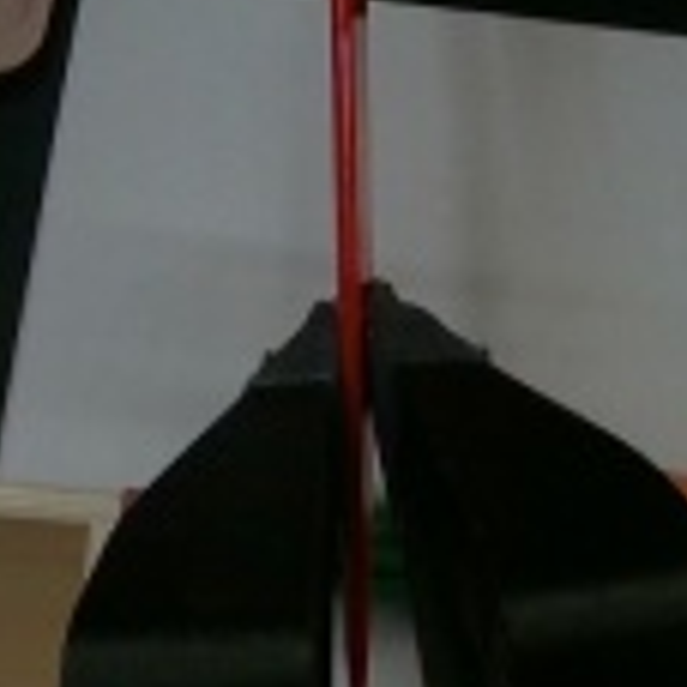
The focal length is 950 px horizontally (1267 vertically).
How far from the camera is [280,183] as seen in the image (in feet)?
1.227

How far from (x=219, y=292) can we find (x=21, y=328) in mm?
71

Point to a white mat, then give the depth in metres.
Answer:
(467, 274), 0.365 metres

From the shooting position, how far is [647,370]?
356mm

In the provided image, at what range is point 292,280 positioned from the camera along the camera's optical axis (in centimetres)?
35.5

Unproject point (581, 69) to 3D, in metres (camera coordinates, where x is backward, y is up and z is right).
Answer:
(-0.422, 0.093, 0.108)

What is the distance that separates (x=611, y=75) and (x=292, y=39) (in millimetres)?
145

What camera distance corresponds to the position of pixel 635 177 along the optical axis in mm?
397

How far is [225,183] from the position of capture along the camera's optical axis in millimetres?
370

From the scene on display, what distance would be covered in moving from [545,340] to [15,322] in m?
0.193

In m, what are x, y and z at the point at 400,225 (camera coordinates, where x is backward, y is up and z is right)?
(-0.370, 0.035, 0.022)

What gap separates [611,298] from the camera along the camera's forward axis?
36.9cm

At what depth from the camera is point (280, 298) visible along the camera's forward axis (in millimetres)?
351

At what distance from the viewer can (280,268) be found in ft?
1.170

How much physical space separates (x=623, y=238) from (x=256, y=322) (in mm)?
152
